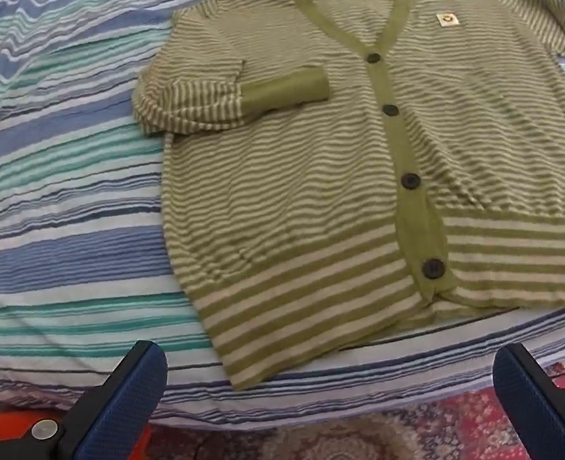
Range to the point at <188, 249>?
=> 31.0 centimetres
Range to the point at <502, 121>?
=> 32.5 centimetres
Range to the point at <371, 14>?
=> 43.7 centimetres
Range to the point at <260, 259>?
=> 29.3 centimetres
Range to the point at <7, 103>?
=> 47.3 centimetres
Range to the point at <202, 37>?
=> 45.0 centimetres
